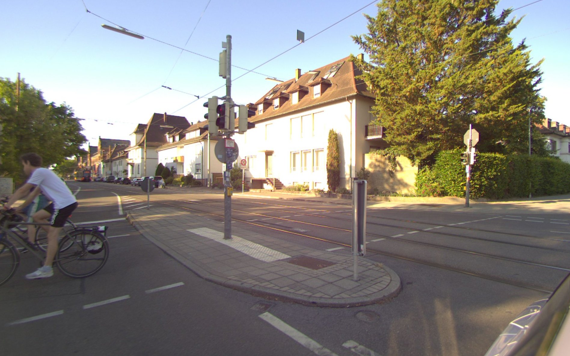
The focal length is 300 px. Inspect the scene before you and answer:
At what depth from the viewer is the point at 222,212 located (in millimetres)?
12130

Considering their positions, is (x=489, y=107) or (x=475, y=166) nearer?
(x=475, y=166)

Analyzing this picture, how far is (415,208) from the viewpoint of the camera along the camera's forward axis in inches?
601

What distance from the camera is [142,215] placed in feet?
34.7

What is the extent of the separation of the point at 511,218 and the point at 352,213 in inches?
222

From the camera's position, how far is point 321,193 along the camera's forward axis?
23.0m

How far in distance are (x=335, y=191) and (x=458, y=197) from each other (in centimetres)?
818

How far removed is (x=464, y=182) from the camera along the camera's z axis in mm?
17797

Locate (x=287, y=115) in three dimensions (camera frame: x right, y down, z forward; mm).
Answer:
(261, -5914, 29132)

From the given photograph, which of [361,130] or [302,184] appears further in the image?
[302,184]

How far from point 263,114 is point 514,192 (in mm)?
23209

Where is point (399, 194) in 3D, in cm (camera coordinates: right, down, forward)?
(708, 99, 1861)

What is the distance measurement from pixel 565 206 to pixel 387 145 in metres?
11.9

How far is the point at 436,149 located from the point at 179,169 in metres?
45.4

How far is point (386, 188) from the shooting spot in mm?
20516

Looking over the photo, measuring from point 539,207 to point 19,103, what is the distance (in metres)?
40.1

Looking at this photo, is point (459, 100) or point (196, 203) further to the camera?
point (459, 100)

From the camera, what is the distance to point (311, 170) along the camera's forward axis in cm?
2655

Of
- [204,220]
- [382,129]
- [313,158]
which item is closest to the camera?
[204,220]

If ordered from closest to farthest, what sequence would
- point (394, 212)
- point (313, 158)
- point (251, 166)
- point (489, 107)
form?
point (394, 212), point (489, 107), point (313, 158), point (251, 166)

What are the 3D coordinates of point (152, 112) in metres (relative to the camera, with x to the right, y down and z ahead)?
(-33.73, -16.07, 75.38)

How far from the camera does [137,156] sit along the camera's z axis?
69.6m

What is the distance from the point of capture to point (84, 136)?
41.0 meters
